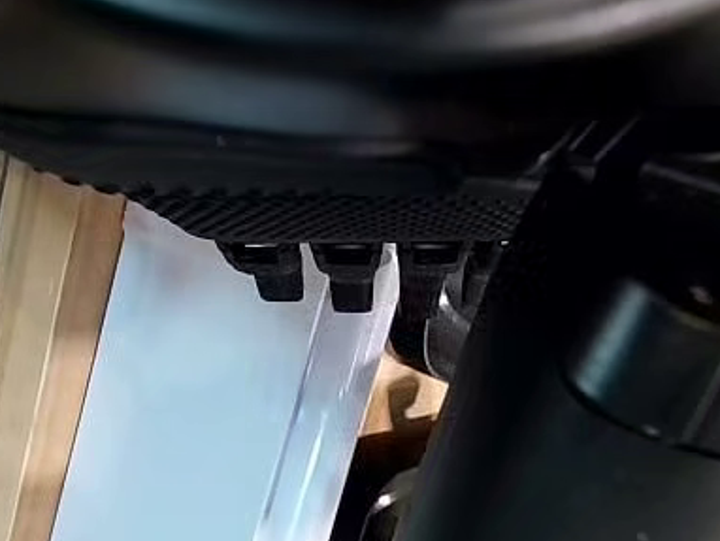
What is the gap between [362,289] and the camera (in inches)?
7.72

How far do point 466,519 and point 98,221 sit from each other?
1.508ft

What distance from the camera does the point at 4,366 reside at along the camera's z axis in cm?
51.0

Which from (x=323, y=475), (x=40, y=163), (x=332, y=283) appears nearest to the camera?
(x=40, y=163)

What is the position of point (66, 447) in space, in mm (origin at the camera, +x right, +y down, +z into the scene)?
(-237, 145, 468)

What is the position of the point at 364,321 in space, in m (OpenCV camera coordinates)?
(0.002, 0.022, 0.245)

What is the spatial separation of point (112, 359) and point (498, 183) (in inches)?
17.15

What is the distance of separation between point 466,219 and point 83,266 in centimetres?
43.7

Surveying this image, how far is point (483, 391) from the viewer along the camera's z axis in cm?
6.7

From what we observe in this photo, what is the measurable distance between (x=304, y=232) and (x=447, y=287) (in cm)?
9.7

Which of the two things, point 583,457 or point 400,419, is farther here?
point 400,419

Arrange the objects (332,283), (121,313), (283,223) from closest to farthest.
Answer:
(283,223), (332,283), (121,313)

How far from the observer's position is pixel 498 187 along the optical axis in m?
0.07

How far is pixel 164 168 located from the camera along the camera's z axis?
0.07 meters

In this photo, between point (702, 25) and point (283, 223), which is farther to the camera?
point (283, 223)

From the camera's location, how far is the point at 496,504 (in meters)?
0.07

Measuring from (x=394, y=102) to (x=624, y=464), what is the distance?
4.3cm

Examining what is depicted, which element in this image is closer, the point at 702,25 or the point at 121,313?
the point at 702,25

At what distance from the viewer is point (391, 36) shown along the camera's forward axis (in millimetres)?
51

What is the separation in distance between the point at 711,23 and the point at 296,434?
23.0 centimetres

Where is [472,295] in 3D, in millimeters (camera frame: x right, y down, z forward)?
(33, 7, 165)

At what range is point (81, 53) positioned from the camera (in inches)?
2.14

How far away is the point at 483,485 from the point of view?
0.216 feet
